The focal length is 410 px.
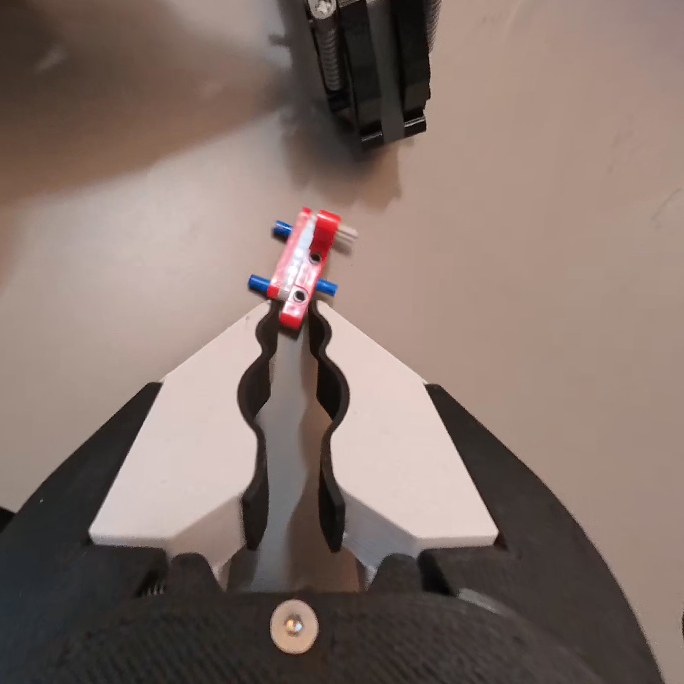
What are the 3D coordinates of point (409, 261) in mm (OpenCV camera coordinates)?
(27, -34, 179)

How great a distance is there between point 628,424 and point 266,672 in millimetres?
210

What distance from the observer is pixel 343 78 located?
14.4 cm

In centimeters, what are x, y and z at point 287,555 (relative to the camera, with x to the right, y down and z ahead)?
(-2.0, 7.5, 14.3)

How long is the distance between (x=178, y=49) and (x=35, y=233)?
9.4 centimetres

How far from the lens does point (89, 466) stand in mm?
69

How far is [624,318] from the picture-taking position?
0.21m

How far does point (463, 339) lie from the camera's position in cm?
18.2

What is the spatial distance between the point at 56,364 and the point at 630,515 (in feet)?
0.79

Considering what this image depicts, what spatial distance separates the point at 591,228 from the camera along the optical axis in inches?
8.51

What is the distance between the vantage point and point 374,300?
170 mm

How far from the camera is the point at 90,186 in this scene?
0.452 feet

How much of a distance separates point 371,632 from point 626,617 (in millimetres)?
35

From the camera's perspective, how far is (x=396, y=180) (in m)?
0.18

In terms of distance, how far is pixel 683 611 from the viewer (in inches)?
7.80

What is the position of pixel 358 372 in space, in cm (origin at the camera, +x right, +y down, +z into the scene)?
(0.3, 0.7, 9.9)
